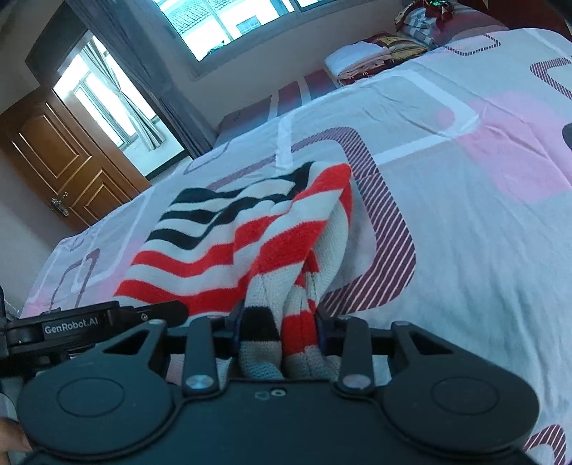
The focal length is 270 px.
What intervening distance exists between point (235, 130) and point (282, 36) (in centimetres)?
75.6

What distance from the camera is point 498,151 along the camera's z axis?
0.170 meters

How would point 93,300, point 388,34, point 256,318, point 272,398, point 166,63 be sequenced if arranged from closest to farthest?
point 272,398 < point 256,318 < point 93,300 < point 388,34 < point 166,63

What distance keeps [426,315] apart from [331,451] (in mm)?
129

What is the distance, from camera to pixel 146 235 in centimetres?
41.3

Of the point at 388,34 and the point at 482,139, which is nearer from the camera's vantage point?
the point at 482,139

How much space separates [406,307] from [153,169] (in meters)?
3.801

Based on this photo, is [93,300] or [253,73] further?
[253,73]

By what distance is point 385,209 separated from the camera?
204 millimetres

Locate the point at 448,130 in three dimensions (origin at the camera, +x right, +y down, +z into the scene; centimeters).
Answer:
(17.4, -11.8, 21.7)

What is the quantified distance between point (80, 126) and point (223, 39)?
4.829 feet

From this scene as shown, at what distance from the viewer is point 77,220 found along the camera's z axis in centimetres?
165.3

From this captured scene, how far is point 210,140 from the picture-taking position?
1.804 m

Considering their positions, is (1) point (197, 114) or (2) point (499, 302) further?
(1) point (197, 114)

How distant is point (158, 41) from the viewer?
4.344 ft

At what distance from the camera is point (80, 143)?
1713 millimetres

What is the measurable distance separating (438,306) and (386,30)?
1926mm

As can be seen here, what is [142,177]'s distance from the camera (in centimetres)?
234.1

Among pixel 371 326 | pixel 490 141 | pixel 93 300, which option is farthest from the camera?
pixel 93 300

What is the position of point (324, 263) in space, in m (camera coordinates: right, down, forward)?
(0.023, 0.010, 0.138)

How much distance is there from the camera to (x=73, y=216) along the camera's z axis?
1.614 m

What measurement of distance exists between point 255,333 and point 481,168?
0.219 metres

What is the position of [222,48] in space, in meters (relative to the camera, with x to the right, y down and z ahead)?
(-0.398, -1.339, 1.429)
